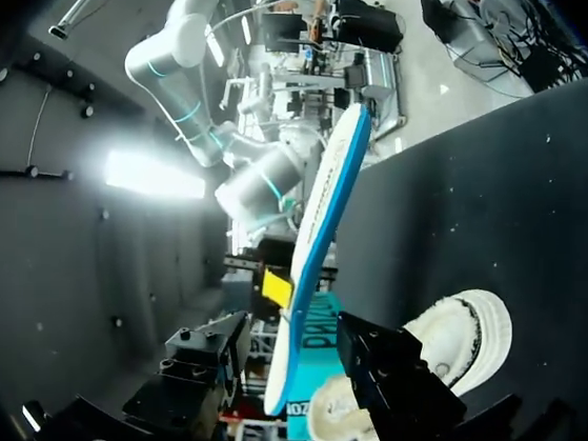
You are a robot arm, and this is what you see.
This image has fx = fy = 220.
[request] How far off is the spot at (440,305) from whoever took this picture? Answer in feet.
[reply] 0.4
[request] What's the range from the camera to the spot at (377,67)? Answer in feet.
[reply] 4.8
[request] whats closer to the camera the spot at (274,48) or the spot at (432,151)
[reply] spot at (432,151)
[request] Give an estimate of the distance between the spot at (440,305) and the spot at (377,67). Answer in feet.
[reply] 6.6
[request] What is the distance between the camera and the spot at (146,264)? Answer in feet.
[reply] 9.8
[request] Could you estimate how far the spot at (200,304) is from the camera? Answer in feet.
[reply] 16.0
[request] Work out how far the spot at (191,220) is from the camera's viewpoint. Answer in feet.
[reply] 15.1
